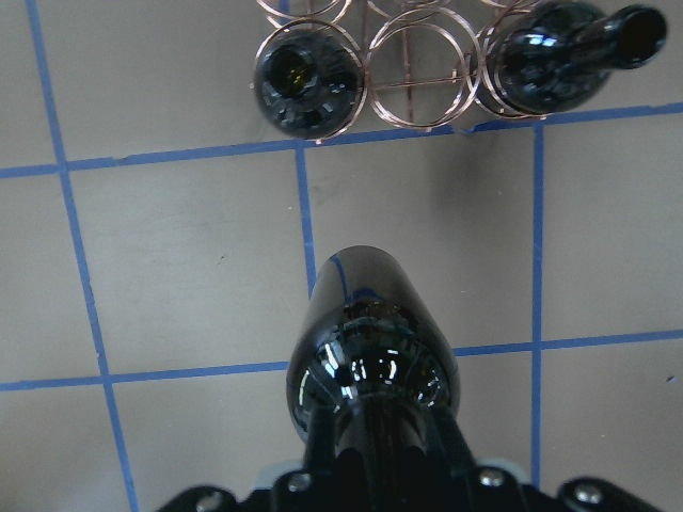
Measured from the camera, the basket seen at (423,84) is 0.481m away.
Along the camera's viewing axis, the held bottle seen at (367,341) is 0.175m out.
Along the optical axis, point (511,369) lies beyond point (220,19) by 0.079m.
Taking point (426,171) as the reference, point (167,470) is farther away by 0.089m.
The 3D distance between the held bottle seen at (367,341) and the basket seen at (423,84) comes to 0.369m.
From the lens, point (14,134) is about 0.500m away.
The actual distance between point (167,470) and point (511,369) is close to 0.422m.
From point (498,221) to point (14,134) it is 0.504m.
